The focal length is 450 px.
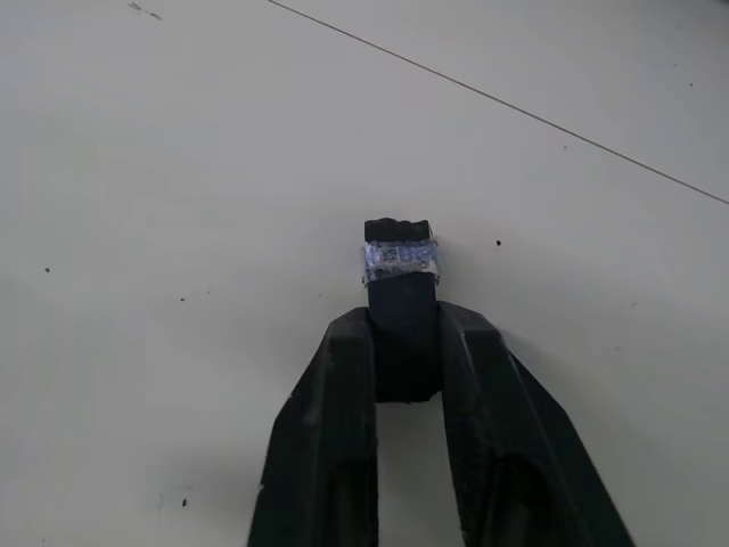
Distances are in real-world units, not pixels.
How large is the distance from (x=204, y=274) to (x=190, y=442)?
0.040 metres

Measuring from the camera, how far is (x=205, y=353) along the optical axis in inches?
4.18

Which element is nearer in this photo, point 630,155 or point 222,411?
point 222,411

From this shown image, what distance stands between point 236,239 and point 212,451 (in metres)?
0.051

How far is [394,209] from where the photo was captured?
12.2 centimetres

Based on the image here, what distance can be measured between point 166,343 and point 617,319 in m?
0.112

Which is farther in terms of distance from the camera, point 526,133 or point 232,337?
point 526,133

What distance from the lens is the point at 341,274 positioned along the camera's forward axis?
4.52 inches

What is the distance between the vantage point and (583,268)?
0.119 m

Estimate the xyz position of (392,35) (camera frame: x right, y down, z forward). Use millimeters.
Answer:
(11, -80, 151)

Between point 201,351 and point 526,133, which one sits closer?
point 201,351

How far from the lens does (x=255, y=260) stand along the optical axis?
0.377 ft

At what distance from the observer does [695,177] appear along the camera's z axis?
0.139 m

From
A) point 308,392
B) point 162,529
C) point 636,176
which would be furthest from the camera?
point 636,176

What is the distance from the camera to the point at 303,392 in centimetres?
7.1

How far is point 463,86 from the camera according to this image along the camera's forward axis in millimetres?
144

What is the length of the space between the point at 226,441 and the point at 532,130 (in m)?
0.124

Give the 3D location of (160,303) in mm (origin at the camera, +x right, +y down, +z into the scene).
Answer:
(-49, 7, 110)

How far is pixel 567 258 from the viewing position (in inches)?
4.74

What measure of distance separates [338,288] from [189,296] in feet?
0.121

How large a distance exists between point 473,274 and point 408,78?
0.071 meters

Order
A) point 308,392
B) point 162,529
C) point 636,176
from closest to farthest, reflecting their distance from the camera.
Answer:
point 308,392
point 162,529
point 636,176

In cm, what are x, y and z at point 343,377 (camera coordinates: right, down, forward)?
(-0.3, 1.6, 7.1)
